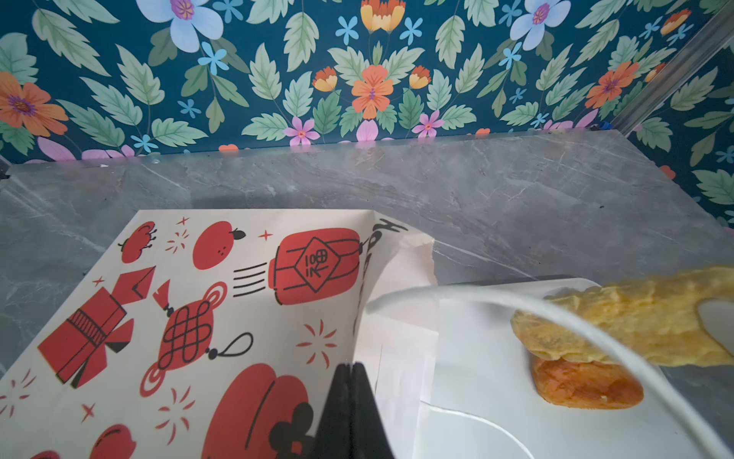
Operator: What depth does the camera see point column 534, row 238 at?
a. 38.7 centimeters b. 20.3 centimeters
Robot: a.
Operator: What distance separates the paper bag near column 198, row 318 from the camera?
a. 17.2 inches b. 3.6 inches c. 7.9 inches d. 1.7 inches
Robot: c.
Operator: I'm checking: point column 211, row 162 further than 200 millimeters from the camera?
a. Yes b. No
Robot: a.
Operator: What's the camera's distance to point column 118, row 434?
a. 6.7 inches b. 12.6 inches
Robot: a.
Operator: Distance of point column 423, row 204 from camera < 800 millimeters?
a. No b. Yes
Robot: b.
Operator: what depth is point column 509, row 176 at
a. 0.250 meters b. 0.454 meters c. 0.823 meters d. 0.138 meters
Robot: b.
